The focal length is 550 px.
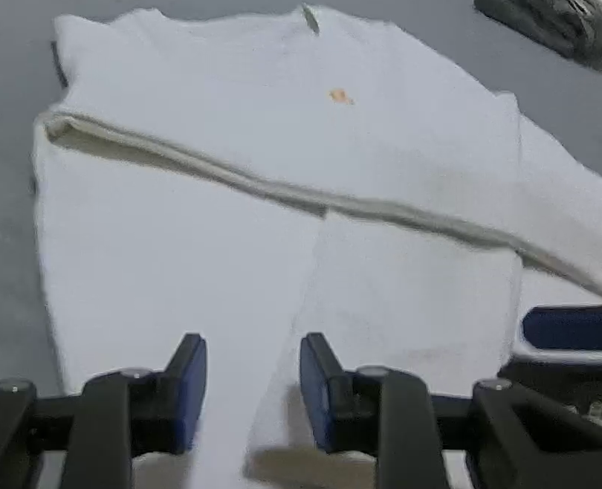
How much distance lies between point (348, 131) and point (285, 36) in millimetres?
135

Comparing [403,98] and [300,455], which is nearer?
[300,455]

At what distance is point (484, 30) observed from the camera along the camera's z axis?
2.047 ft

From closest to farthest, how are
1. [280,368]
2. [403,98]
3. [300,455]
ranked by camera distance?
[300,455], [280,368], [403,98]

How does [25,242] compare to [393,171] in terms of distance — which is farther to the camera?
[393,171]

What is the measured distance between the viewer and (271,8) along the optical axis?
50.0cm

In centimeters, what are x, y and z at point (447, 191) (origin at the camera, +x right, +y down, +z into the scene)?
(8.2, -2.9, 30.1)

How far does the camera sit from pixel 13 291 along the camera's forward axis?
0.645 ft

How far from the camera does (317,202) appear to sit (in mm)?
272

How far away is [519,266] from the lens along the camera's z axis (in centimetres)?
27.0

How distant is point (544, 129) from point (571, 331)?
27.0 centimetres

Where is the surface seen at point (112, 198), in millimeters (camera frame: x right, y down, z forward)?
(-86, -21, 242)

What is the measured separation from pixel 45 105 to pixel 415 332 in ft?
0.79

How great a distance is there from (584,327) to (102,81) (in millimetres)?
286

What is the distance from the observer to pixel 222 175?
272mm

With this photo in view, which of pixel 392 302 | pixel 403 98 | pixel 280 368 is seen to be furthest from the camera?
pixel 403 98

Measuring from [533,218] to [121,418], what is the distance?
0.27m

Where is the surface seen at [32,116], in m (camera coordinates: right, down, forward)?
(-0.152, -0.073, 0.283)

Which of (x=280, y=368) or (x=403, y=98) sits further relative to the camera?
(x=403, y=98)

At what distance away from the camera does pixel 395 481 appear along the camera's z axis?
7.3 cm

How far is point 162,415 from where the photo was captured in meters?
0.10

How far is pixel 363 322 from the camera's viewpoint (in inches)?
8.77

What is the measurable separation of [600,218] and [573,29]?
419 millimetres
